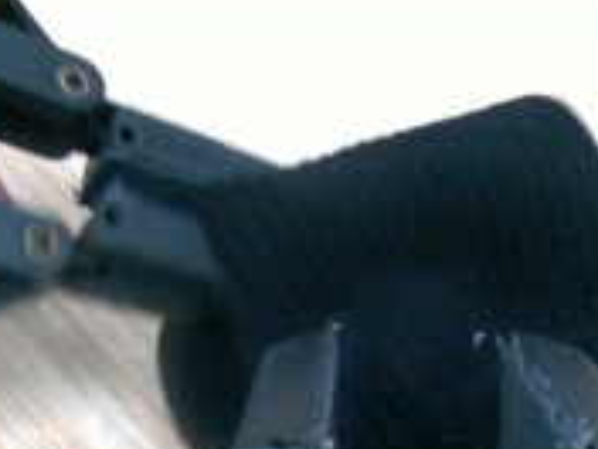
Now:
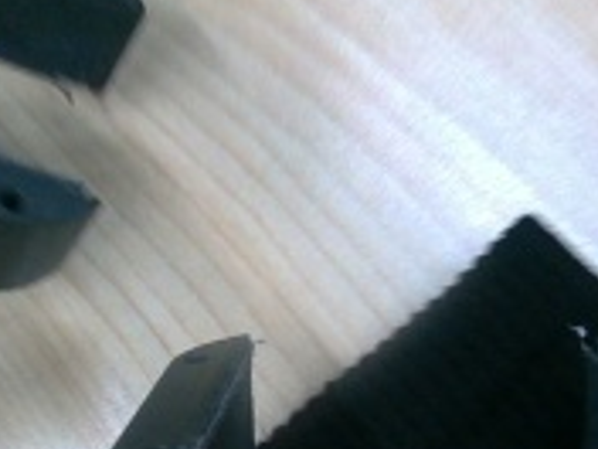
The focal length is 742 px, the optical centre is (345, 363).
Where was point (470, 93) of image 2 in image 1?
[139, 26]
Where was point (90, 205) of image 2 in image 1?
moved
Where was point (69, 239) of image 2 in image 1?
moved
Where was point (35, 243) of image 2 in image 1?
moved
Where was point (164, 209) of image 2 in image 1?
out of view
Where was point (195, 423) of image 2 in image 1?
on the gripper
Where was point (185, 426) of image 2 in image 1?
on the gripper
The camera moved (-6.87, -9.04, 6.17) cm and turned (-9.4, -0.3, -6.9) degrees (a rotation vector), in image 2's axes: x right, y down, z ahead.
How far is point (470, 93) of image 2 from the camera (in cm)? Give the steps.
Same point in image 1: (139, 26)
Lens distortion: small
Corrected for the turn = (139, 26) rotated by (9.4, 0.3, 6.9) degrees = (177, -159)
Parallax in x = 177 - 470 = -293 px
Pixels from centre = 177 - 345 = -168 px
Depth = (focal length · move right - pixels from centre · move ahead) / parallax = (742 · (-6.87) - (-168) · 6.17) / (-293) = (-5097.54 - (-1036.56)) / (-293) = -4060.98 / (-293) = 13.9 cm
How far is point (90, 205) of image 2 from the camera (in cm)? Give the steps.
Same point in image 1: it moved, so can't triangulate
Depth ≈ 10.7 cm
